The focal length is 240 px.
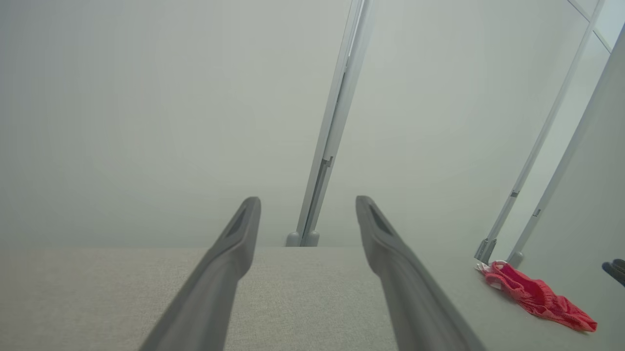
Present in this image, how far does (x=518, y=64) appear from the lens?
2.672 feet

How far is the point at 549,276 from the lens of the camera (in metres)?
0.960

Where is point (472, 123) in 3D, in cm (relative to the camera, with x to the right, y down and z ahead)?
(57.6, -16.4, 84.9)

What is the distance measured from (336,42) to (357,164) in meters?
0.356

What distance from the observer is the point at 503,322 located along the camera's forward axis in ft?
1.233

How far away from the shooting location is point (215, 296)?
63mm

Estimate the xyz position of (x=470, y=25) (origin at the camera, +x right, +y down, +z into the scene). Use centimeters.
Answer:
(48.5, -43.9, 71.1)

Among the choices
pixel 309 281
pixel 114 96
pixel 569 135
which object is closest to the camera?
pixel 309 281

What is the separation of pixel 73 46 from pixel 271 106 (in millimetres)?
395

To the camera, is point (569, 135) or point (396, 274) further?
point (569, 135)

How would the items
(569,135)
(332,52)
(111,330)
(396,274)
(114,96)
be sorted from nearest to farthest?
(396,274) → (111,330) → (114,96) → (332,52) → (569,135)

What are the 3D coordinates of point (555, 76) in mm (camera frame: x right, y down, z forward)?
(951, -359, 886)

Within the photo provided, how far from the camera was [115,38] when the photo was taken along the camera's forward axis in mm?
449

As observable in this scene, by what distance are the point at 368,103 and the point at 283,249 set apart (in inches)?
19.08

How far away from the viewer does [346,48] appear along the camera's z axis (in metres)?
0.630

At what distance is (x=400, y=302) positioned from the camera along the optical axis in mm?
65

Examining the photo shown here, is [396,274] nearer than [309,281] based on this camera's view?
Yes

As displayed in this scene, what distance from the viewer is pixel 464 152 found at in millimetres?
887

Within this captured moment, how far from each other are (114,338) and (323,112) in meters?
0.595

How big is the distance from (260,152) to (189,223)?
0.261 meters

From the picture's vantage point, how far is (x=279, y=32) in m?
0.555

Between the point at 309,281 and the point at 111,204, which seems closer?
the point at 309,281

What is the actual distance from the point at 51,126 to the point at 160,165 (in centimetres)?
21.0
